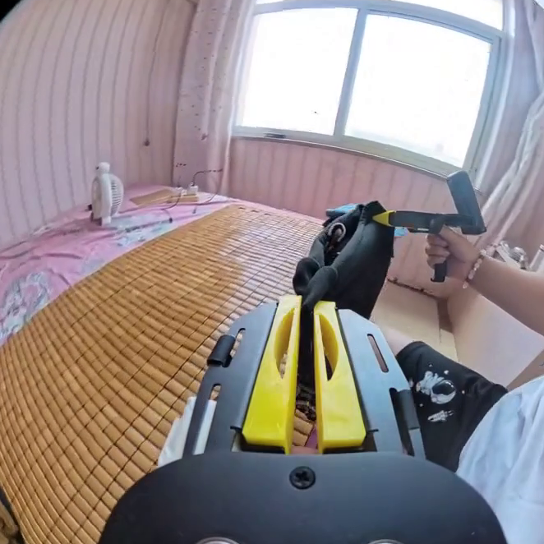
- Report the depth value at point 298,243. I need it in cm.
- 92.8 cm.
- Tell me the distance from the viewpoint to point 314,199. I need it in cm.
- 164.8 cm.
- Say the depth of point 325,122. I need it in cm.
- 153.7 cm.
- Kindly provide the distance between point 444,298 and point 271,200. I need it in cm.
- 160.0 cm.
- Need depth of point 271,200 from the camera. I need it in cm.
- 182.7 cm.
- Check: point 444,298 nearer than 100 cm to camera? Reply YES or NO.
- NO.
